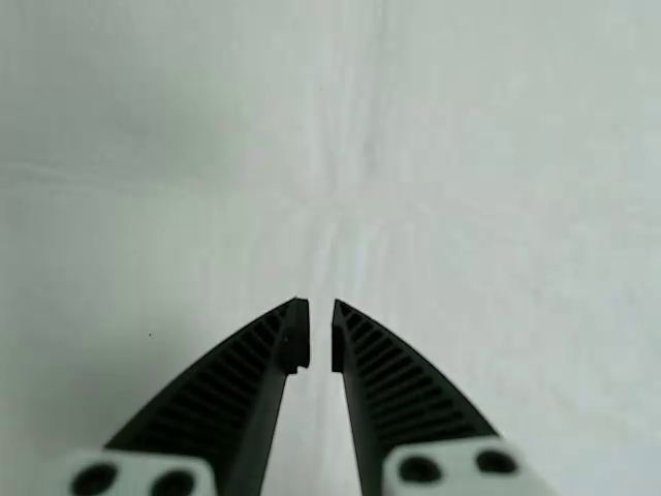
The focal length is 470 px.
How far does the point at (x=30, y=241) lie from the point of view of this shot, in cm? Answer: The point at (x=30, y=241) sits about 23.6 cm away.
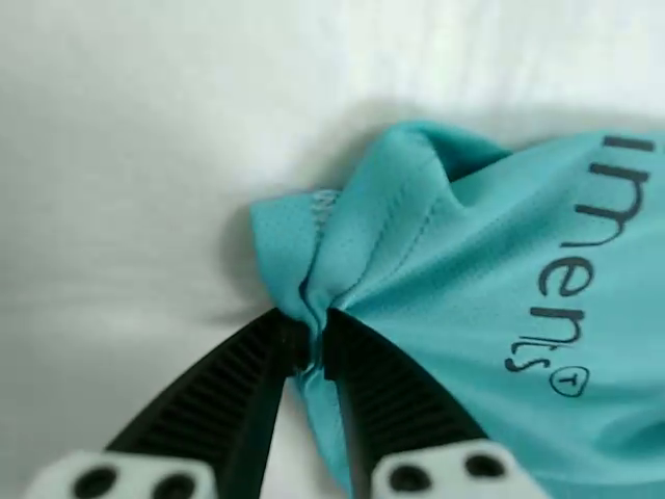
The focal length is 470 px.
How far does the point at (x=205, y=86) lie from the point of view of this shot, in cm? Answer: The point at (x=205, y=86) sits about 12.2 cm away.
